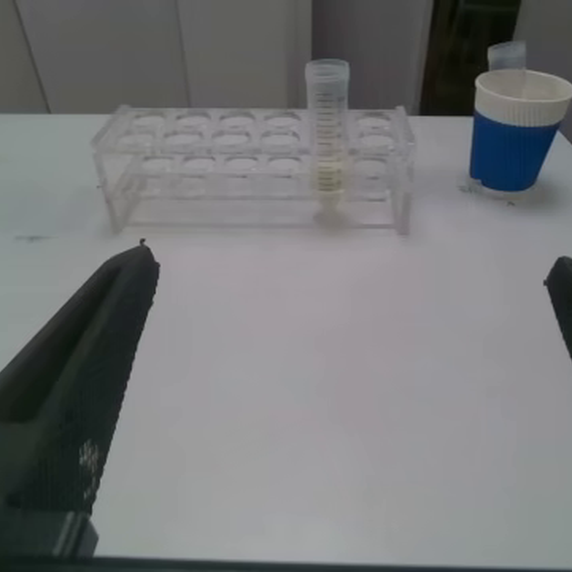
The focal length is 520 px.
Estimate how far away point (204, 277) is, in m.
0.37
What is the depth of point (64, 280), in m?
0.37
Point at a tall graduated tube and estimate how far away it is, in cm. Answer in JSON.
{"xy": [324, 70], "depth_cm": 36.0}
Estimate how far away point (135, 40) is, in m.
1.28
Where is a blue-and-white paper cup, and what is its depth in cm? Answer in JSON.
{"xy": [506, 177], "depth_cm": 44.2}
